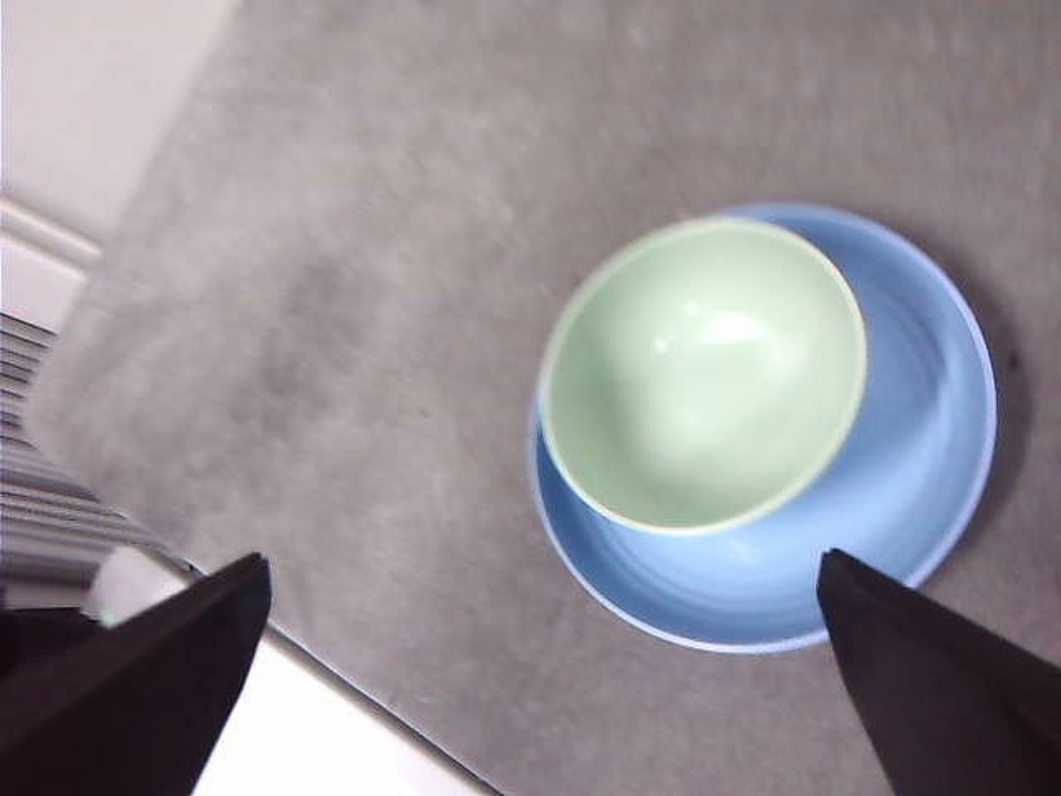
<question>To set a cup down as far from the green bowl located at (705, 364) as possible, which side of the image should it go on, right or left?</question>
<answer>Left</answer>
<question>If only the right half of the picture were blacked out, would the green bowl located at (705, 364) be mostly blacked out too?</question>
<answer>Yes</answer>
